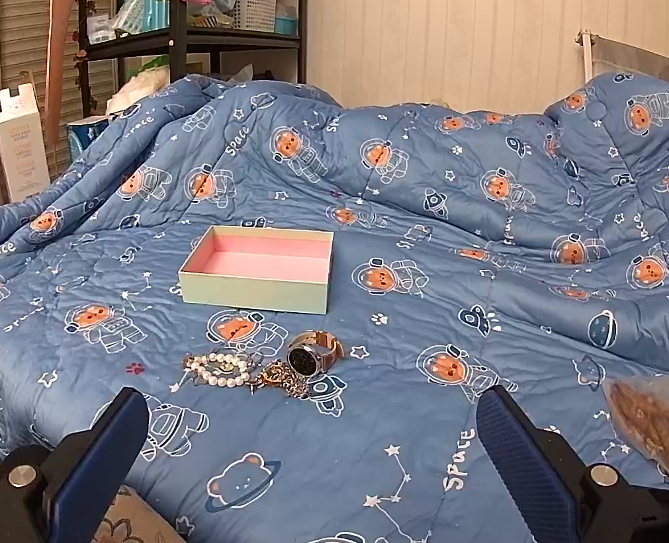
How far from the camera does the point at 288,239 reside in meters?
0.64

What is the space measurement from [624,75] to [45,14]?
2245 millimetres

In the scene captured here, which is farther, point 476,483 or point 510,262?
point 510,262

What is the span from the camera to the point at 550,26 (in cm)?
115.0

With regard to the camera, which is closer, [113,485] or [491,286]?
[113,485]

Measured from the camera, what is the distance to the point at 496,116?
3.005 ft

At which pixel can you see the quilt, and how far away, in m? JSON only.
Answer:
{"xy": [510, 374], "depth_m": 0.435}

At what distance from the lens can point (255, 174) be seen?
2.645 feet

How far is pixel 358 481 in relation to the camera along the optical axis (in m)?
0.31

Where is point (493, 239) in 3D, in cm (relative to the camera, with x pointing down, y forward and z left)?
(-6.0, 73.8, -30.5)

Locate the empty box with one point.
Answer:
(259, 275)

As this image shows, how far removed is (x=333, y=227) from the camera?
763mm

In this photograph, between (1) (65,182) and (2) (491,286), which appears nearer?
(2) (491,286)

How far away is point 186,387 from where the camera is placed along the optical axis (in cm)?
38.8

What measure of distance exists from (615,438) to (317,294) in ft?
1.32

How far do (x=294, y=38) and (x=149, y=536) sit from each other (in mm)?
1686

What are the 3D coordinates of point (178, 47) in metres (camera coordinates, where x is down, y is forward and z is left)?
(-0.612, 0.926, 0.413)

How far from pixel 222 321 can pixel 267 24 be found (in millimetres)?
1309

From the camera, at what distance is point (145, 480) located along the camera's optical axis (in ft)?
0.95
